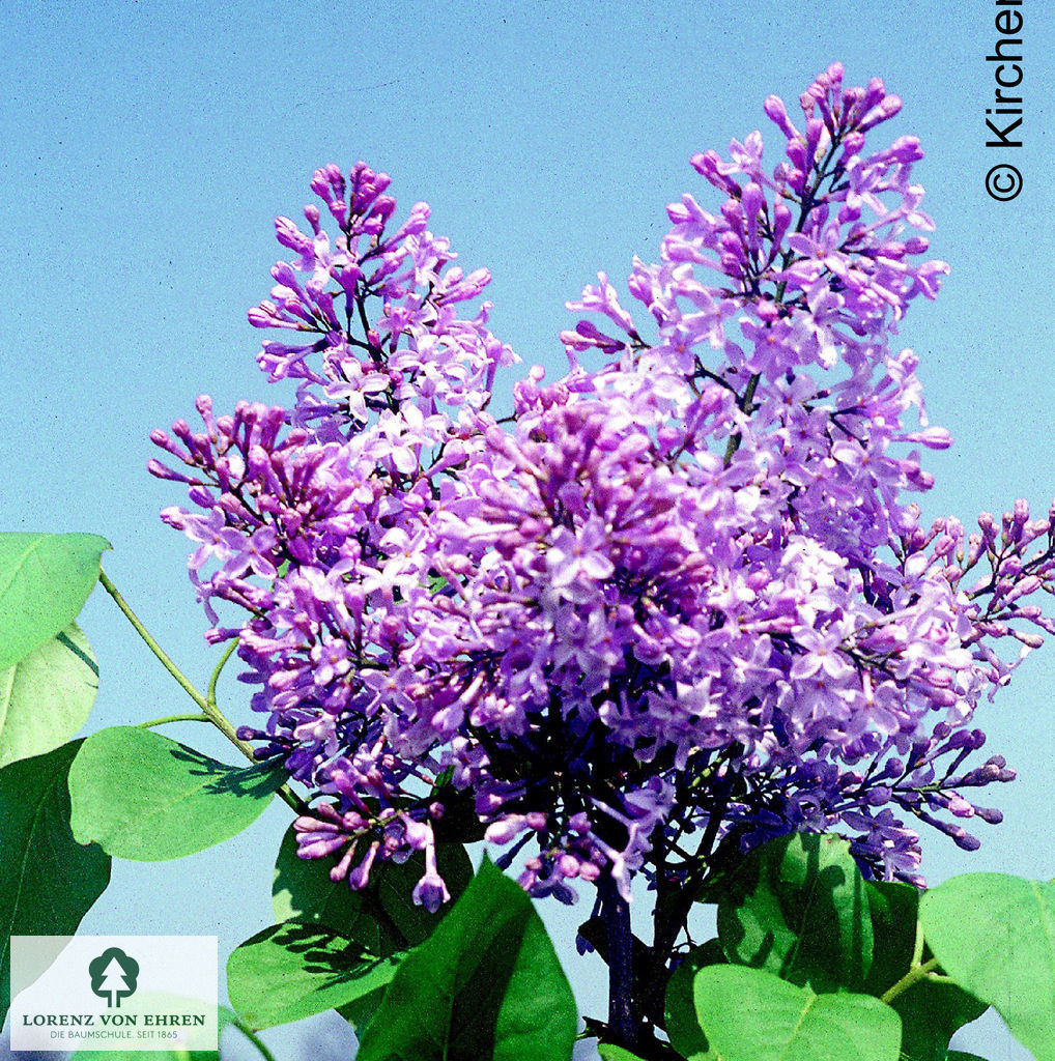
please estimate depth for the green leaf at (162, 796)
A rough figure will do.
=> Around 51 centimeters.
What's the spatial distance between the green stem at (192, 689) and the green leaf at (162, 796)? A rough figure will do.
=> Approximately 6 centimeters.
Range to pixel (822, 884)? A rough figure will do.
=> Maybe 51 centimeters.
What's the front-to-back distance from pixel (525, 613) to the green stem at (192, 689), relative to the camera? A rough figure will do.
=> The green stem at (192, 689) sits 11 centimeters further back.
Range to pixel (434, 674)? A rough figure will do.
=> That's 49 centimeters.
So how far away from us is pixel (724, 707) in this picture? A rough figure will do.
=> Somewhere near 48 centimeters.
For the log: distance between pixel (822, 884) and pixel (434, 674)? A rough figure will do.
=> Roughly 11 centimeters.
